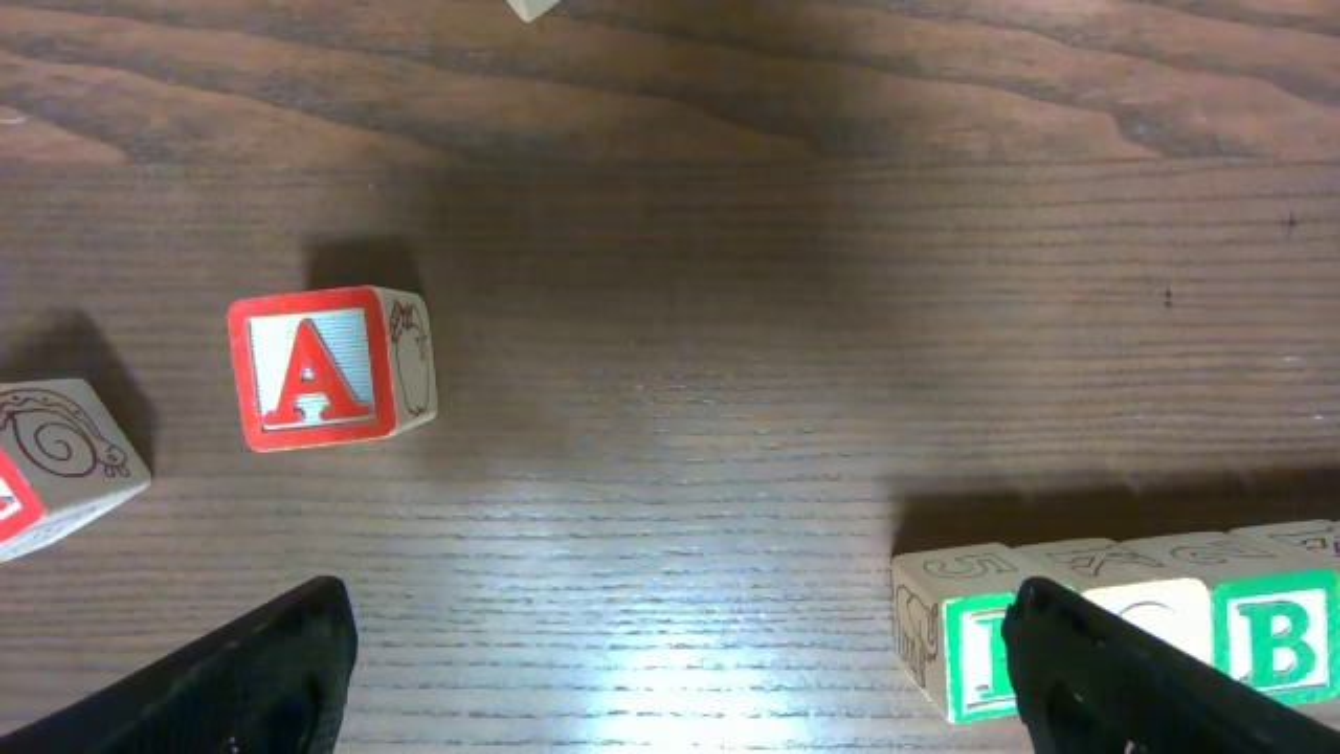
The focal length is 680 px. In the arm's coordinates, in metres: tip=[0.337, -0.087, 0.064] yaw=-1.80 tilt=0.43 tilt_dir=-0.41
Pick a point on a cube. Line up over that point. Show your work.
Cube: pixel (1119, 577)
Spot straight below the gripper: (645, 504)
Gap right in the picture ≈ 0.105 m
Gap up in the picture ≈ -0.011 m
Picture right, in the arm's axes = (cos(yaw), sin(yaw)) = (cos(-1.80), sin(-1.80)) = (-0.227, -0.974)
Picture up, in the arm's axes = (-sin(yaw), cos(yaw)) = (0.974, -0.227)
Move = gap right × picture right + gap up × picture up = 0.105 × (-0.227, -0.974) + (-0.011) × (0.974, -0.227) = (-0.035, -0.100) m
New position = tip + move = (0.337, -0.087) + (-0.035, -0.100) = (0.302, -0.187) m
Distance to move = √((-0.035)² + (-0.100)²) = 0.106 m
Lined up before moving (within 0.02 m)? 0.106 ≥ 0.02, so no
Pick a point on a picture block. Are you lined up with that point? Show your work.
Picture block: pixel (955, 585)
Spot straight below the gripper: (645, 504)
Gap right in the picture ≈ 0.068 m
Gap up in the picture ≈ -0.013 m
Picture right, in the arm's axes = (cos(yaw), sin(yaw)) = (cos(-1.80), sin(-1.80)) = (-0.227, -0.974)
Picture up, in the arm's axes = (-sin(yaw), cos(yaw)) = (0.974, -0.227)
Move = gap right × picture right + gap up × picture up = 0.068 × (-0.227, -0.974) + (-0.013) × (0.974, -0.227) = (-0.028, -0.063) m
New position = tip + move = (0.337, -0.087) + (-0.028, -0.063) = (0.309, -0.150) m
Distance to move = √((-0.028)² + (-0.063)²) = 0.069 m
Lined up (within 0.02 m)? 0.069 ≥ 0.02, so no
